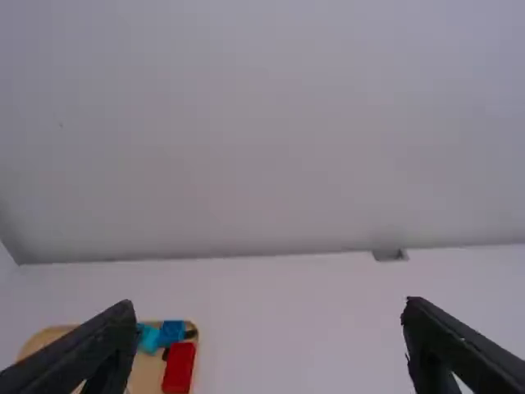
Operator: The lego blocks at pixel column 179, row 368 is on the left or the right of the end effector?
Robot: From what I can see, left.
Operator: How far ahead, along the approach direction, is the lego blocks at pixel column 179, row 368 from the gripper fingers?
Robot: That'd be 22cm.
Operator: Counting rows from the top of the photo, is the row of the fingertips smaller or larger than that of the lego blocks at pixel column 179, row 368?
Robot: The row number is smaller for the fingertips.
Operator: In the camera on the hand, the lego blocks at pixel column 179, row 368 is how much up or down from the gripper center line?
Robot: The lego blocks at pixel column 179, row 368 is 33cm down.
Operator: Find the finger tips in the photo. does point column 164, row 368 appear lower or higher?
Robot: Point column 164, row 368 is lower in the photo.
